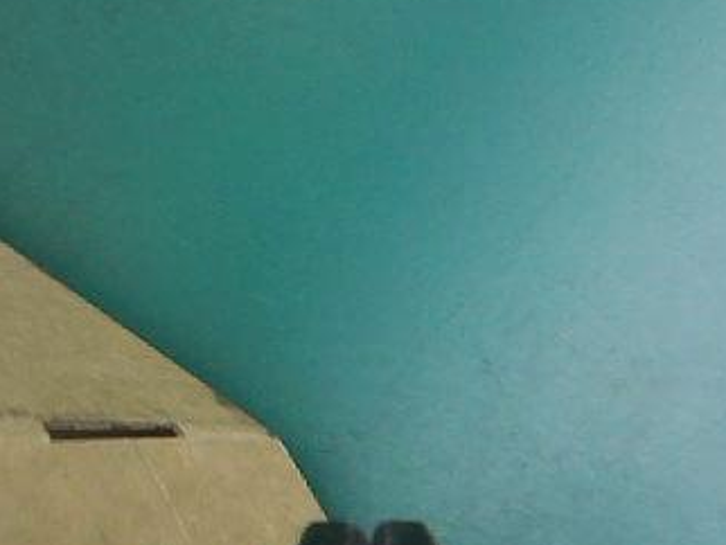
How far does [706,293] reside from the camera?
33.1 cm

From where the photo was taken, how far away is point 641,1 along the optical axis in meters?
0.359

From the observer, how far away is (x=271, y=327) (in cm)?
35.2

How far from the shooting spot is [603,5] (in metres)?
0.361

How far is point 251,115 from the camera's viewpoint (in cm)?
37.1

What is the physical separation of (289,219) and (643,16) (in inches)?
5.09

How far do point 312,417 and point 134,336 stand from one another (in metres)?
0.063

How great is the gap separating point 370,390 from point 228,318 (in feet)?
0.170

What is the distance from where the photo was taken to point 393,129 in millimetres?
362

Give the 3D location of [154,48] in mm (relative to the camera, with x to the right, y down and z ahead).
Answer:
(-71, -76, 383)

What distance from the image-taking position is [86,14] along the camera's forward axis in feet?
1.282

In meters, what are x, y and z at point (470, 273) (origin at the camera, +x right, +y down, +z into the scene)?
(0.033, 0.000, 0.346)

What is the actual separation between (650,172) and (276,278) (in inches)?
4.76

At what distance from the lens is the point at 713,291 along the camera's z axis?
0.331 m

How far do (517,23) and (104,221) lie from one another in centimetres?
15.0

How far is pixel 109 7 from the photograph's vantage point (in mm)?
390

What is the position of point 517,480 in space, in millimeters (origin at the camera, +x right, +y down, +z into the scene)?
(46, 62, 327)

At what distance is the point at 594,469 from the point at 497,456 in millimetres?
28
